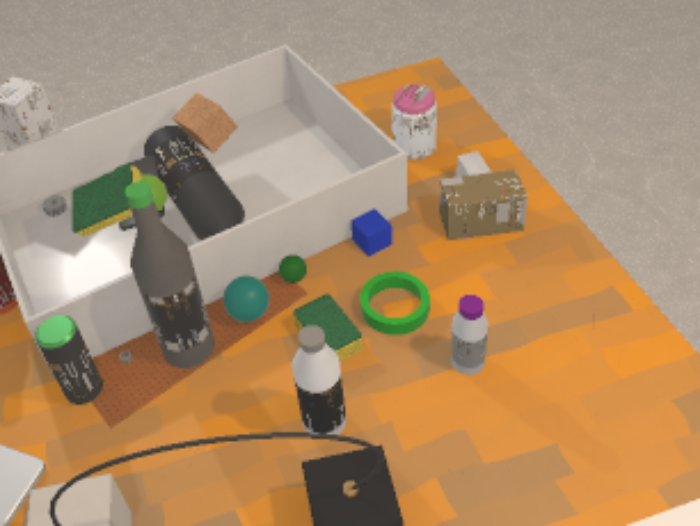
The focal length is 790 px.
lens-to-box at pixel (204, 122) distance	1.26 metres
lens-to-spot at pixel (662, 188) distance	2.59 metres
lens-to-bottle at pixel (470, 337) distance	1.01 metres
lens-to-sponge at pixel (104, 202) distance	1.14 metres
